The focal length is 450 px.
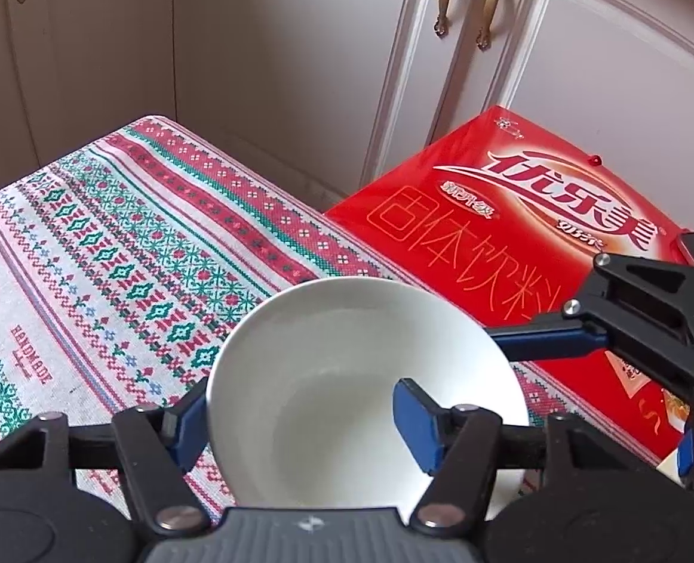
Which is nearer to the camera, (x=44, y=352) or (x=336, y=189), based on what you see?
(x=44, y=352)

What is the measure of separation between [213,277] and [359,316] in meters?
0.094

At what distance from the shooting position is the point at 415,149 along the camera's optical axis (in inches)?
27.30

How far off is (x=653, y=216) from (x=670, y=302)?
36.2 centimetres

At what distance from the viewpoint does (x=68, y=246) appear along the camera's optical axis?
0.728 ft

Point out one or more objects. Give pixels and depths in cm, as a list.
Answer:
- cabinets (304, 30): 67.2 cm
- bowl (364, 388): 17.3 cm

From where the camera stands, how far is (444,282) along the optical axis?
27.5 centimetres

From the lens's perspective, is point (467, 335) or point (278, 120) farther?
point (278, 120)

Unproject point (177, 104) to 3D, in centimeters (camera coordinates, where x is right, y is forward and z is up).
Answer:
(-41.5, 98.8, 44.2)

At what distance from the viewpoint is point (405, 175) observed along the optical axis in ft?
1.113

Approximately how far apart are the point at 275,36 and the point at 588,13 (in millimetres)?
531

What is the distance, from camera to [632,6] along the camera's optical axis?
384 mm

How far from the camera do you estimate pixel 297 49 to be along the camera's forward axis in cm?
70.5

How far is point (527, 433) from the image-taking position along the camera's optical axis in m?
0.095

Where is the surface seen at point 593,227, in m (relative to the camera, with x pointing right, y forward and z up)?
(0.225, 0.358, 0.048)

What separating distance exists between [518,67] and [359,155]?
33.0cm

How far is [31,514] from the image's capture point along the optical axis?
48 millimetres

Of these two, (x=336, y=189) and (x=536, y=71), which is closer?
(x=536, y=71)
